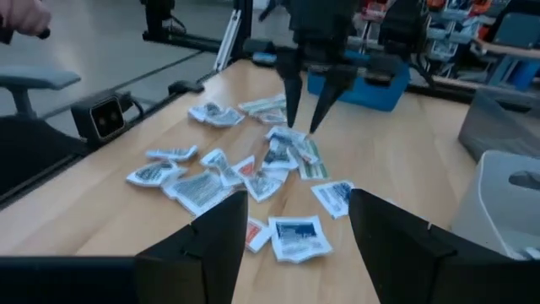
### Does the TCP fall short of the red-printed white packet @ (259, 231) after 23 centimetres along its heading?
no

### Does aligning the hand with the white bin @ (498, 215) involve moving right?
yes

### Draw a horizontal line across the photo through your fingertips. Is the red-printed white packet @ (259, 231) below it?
yes

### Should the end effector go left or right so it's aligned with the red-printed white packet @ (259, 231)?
left

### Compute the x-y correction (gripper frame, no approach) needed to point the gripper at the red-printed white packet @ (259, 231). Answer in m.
left: 0.022 metres / down: 0.096 metres

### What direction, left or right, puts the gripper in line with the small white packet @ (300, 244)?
right

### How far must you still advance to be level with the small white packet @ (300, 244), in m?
0.100 metres

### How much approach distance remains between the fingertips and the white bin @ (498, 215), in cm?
14.1 centimetres

